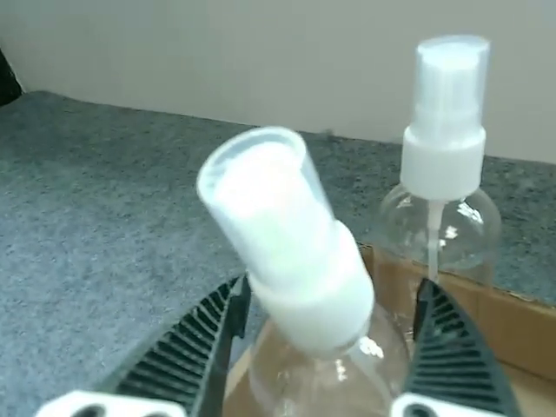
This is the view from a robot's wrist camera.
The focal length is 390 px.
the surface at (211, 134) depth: 392 millimetres
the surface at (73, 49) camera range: 462 millimetres
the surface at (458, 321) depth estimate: 100 millimetres
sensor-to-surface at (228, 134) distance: 388 millimetres
